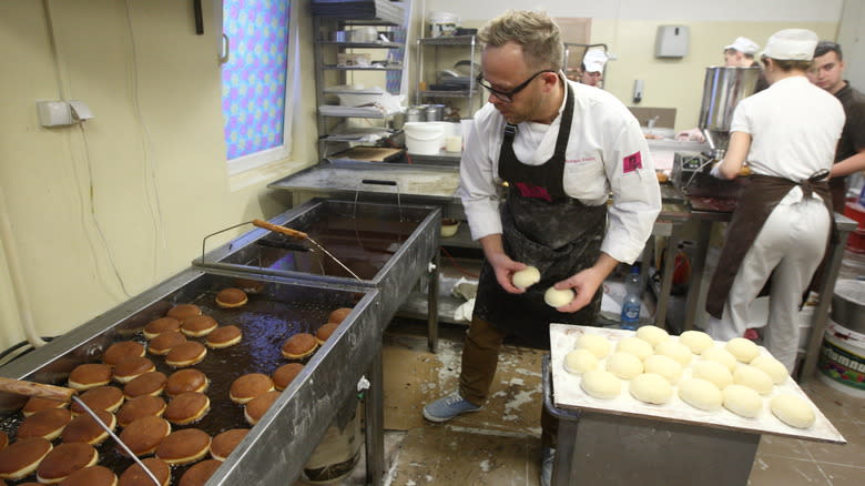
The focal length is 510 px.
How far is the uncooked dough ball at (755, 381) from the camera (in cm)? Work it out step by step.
Edge pixels: (733, 372), (773, 388)
True span: about 11.8 cm
Apparent span = sqrt((773 - 733)^2 + (388 - 372)^2) = 43 px
Distance from the camera = focal length * true span / apparent span = 510 * 11.8 / 43 = 140.0 cm
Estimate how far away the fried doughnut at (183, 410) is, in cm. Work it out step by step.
Edge pixels: (163, 415), (210, 403)
True span: about 12.6 cm
Apparent span = sqrt((210 - 163)^2 + (415 - 403)^2) = 49 px
Distance from the camera = focal length * true span / apparent span = 510 * 12.6 / 49 = 131.1 cm
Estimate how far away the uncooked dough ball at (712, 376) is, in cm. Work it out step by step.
Edge pixels: (692, 364), (732, 382)
True span: about 12.3 cm
Apparent span = sqrt((732 - 692)^2 + (382 - 364)^2) = 44 px
Distance from the camera = focal length * true span / apparent span = 510 * 12.3 / 44 = 142.6 cm
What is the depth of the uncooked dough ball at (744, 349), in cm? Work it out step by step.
Edge pixels: (728, 340), (750, 362)
True span: about 9.6 cm
Apparent span = sqrt((750 - 728)^2 + (362 - 340)^2) = 31 px
Distance from the camera = focal length * true span / apparent span = 510 * 9.6 / 31 = 157.9 cm
